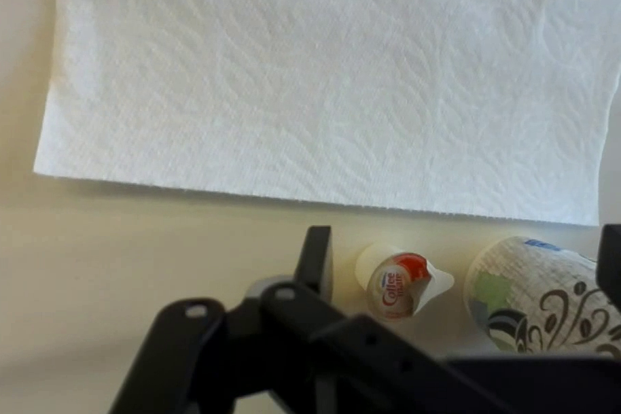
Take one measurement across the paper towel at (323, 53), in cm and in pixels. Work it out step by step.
Real span ≈ 28.2 cm
Endpoints: (55, 32), (617, 76)
Apparent span = √((617 - 55)² + (76 - 32)²) = 564 px
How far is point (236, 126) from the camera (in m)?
0.206
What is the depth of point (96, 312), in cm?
20.9
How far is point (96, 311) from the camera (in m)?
0.209
